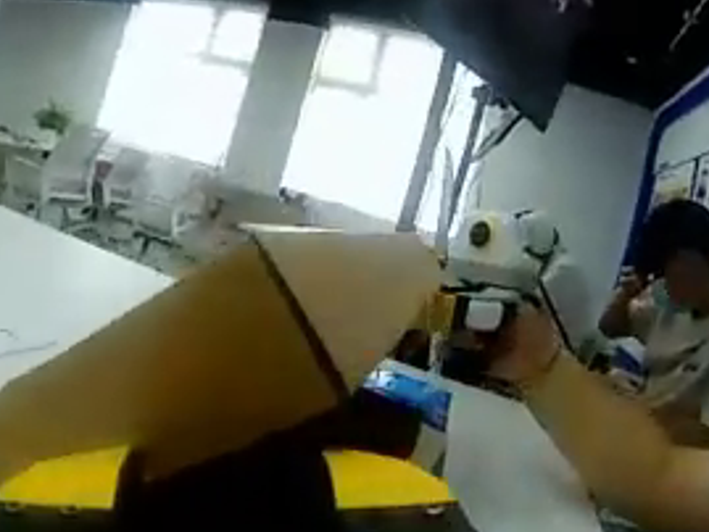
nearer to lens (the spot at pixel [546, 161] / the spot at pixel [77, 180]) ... the spot at pixel [77, 180]
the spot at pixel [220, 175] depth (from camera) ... 4.9 metres
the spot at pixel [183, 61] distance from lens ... 4.9 metres
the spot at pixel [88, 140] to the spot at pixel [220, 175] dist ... 1.5 metres
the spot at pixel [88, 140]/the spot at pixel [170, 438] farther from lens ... the spot at pixel [88, 140]
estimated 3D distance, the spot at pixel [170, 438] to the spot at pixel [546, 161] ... 4.7 metres
